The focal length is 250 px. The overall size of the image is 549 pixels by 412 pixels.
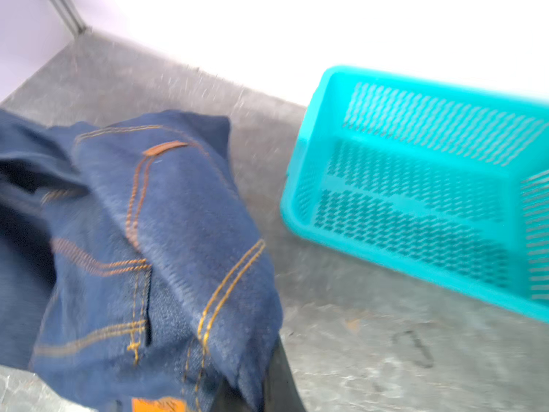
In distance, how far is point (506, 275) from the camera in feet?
1.174

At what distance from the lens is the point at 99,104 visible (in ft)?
1.527

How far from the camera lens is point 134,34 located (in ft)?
1.752

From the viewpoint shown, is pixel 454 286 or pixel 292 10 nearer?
pixel 454 286

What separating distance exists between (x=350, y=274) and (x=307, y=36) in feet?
1.149

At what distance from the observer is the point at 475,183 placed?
410mm

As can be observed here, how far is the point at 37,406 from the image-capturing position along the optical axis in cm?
28.3

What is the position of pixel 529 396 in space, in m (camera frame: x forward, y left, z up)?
(0.309, -0.283, -0.198)

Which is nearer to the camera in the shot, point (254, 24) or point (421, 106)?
point (421, 106)

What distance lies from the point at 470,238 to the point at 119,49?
758 mm

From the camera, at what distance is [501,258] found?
1.205 ft

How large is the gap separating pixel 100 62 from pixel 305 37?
1.513ft

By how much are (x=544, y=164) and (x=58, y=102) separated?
0.847 metres

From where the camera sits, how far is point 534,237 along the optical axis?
0.364m

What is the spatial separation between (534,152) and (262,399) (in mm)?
499

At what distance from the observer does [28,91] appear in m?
0.478

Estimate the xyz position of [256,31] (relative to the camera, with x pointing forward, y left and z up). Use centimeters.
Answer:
(41.8, 3.2, 28.5)

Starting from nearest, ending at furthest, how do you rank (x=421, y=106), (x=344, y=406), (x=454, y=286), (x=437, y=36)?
1. (x=454, y=286)
2. (x=344, y=406)
3. (x=437, y=36)
4. (x=421, y=106)

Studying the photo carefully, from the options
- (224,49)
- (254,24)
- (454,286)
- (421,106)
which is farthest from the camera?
(224,49)

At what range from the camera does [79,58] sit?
519 millimetres

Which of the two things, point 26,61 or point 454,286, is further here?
point 26,61

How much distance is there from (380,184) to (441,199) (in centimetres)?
9.0

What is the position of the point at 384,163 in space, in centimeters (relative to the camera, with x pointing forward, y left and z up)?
(41.9, -17.9, 6.6)
